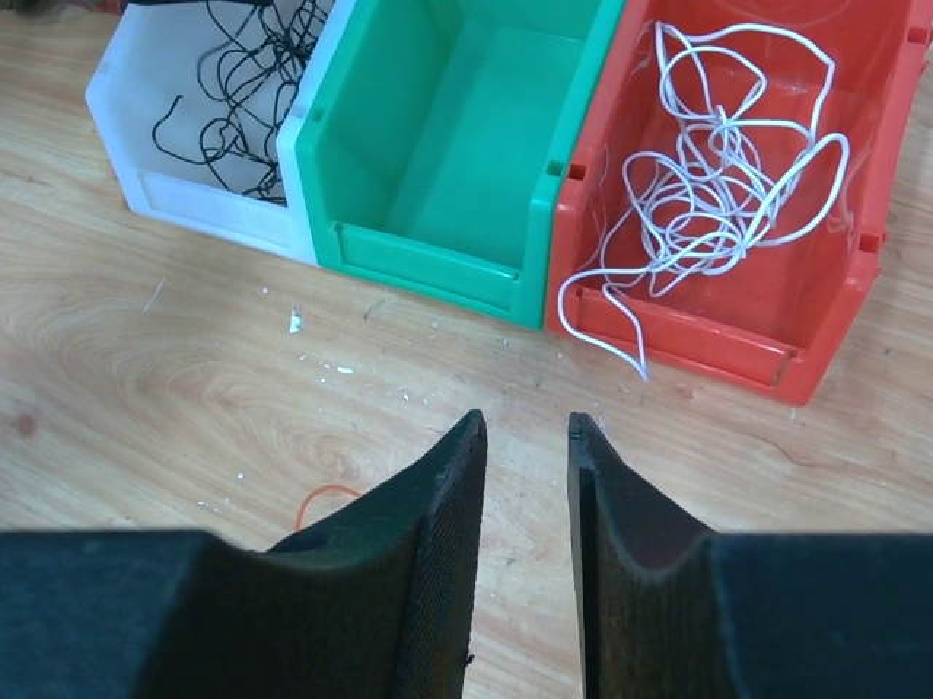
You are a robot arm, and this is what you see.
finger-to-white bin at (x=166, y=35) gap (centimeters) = 31.2
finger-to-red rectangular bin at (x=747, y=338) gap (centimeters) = 14.2
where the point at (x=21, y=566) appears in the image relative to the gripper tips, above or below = below
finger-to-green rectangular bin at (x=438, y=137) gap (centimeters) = 25.0
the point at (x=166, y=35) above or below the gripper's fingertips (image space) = above
